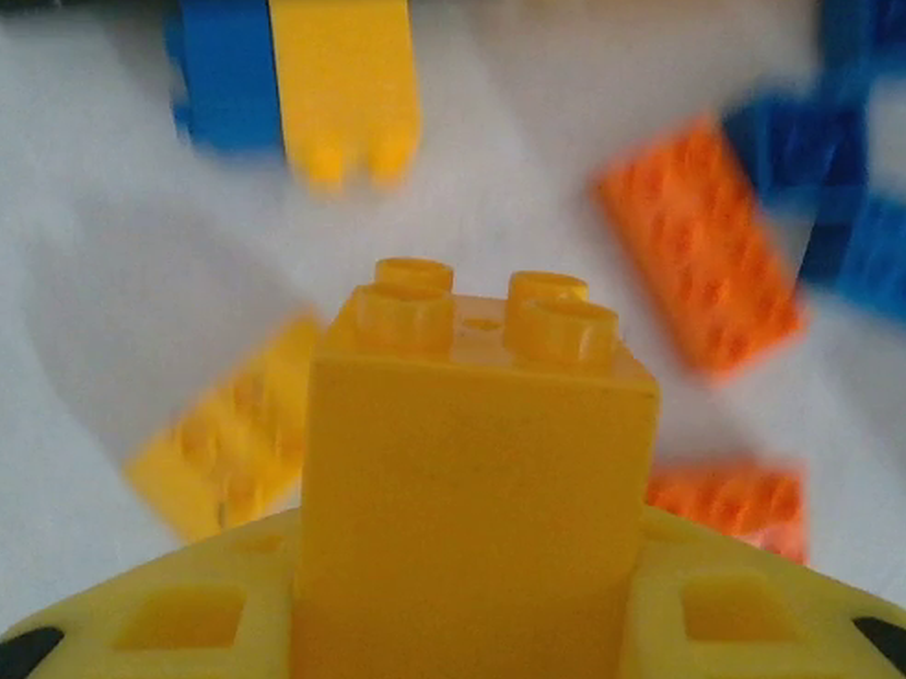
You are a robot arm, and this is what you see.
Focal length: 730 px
> If the arm slides the yellow brick at (x=339, y=21) to the right in the image, does that move it away from or toward the orange brick at (x=680, y=201)?
Options: toward | away from
toward
> With only leftward moves allowed in the camera's view, which of the yellow brick at (x=339, y=21) or the orange brick at (x=680, y=201) should be moved to close the gap between them?
Options: the orange brick | the yellow brick
the orange brick
